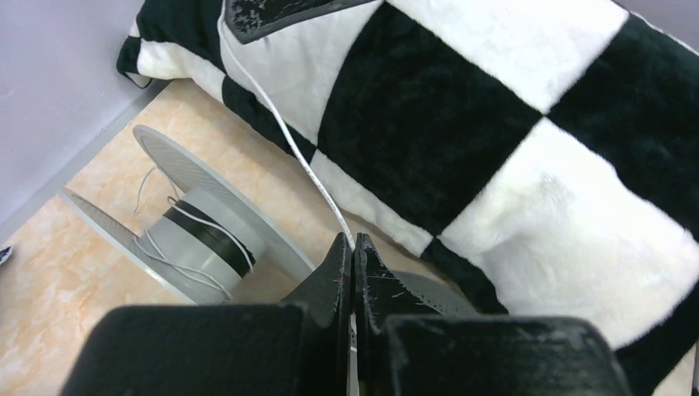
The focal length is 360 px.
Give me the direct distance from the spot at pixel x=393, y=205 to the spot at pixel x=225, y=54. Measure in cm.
24.0 cm.
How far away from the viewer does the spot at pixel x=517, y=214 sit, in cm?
25.9 cm.
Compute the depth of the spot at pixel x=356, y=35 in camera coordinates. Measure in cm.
28.7 cm.
